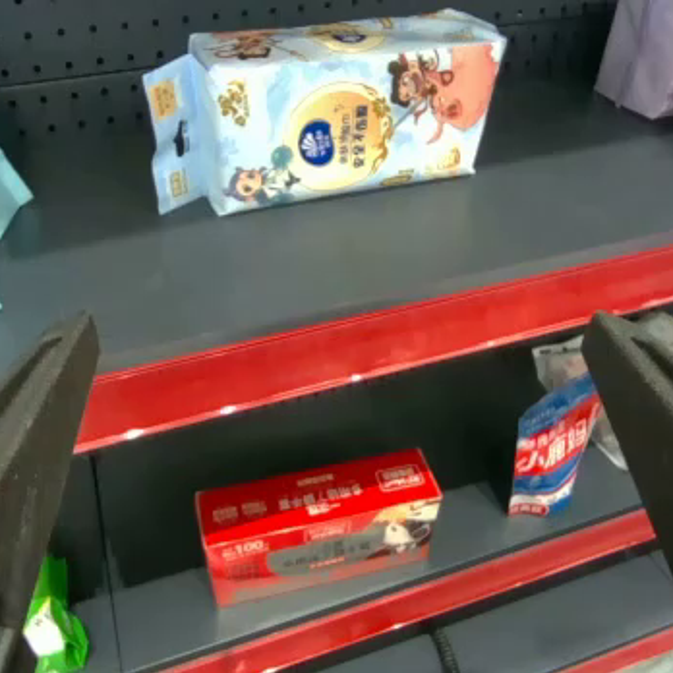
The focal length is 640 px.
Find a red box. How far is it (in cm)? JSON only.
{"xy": [321, 525], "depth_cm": 61.7}
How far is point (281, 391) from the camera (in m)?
0.382
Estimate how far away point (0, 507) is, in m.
0.083
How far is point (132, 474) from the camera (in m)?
0.820
